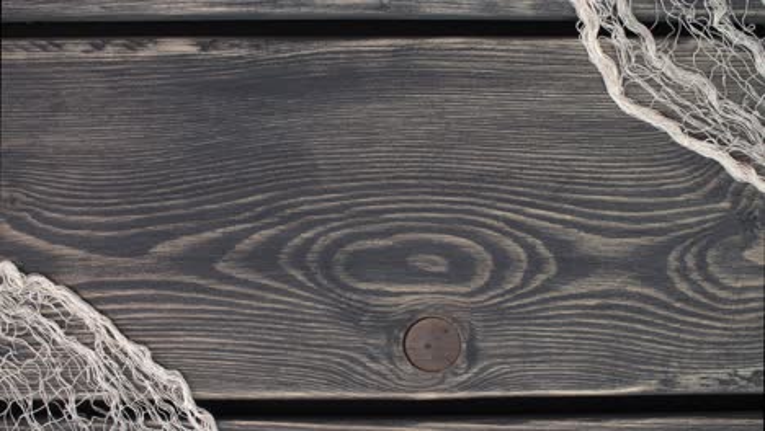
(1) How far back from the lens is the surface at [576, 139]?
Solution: 22.1 inches, roughly.
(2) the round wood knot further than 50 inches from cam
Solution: no
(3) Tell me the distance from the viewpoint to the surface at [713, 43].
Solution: Its depth is about 21.9 inches.
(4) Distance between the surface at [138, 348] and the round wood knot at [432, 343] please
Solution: Just about 5.0 inches.
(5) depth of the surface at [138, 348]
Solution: 22.0 inches, roughly.
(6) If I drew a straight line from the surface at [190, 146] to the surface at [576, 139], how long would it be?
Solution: My estimate is 6.6 inches.
